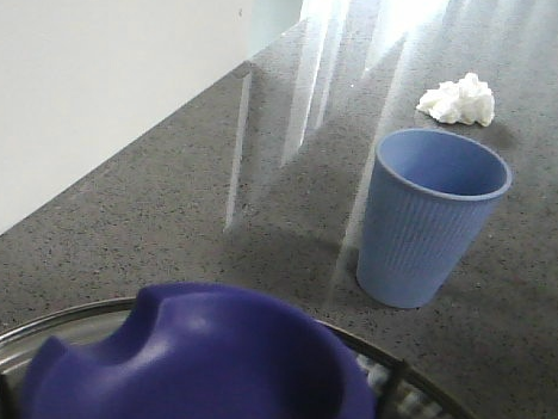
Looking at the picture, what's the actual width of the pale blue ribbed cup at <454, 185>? It measures about 7.2 centimeters.
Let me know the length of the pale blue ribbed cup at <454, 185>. 12.1 centimeters end to end.
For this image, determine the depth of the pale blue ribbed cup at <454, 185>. 40.3 centimeters, roughly.
